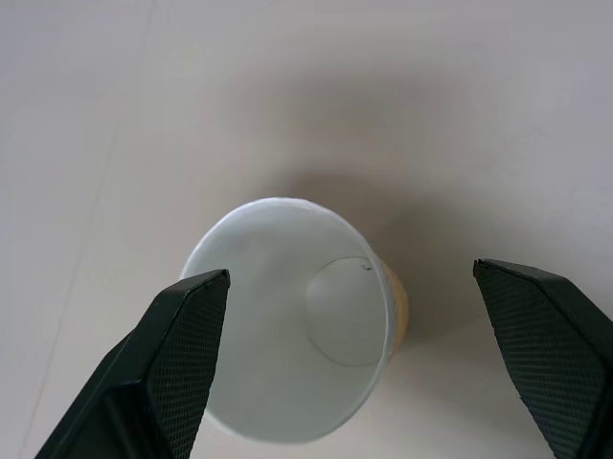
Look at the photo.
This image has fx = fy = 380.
Pixel (327, 270): less than 4.8 inches from camera? Write 1 for yes and 0 for no.
=> 0
Pixel (549, 310): less than 4 inches from camera? Write 1 for yes and 0 for no.
=> 1
Pixel (533, 360): less than 4 inches from camera? Write 1 for yes and 0 for no.
=> 1
Pixel (609, 263): less than 3 inches from camera? Write 1 for yes and 0 for no.
=> 0
Pixel (462, 185): less than 10 inches from camera? Write 1 for yes and 0 for no.
=> 1
Pixel (287, 182): less than 6 inches from camera? Write 1 for yes and 0 for no.
=> 0
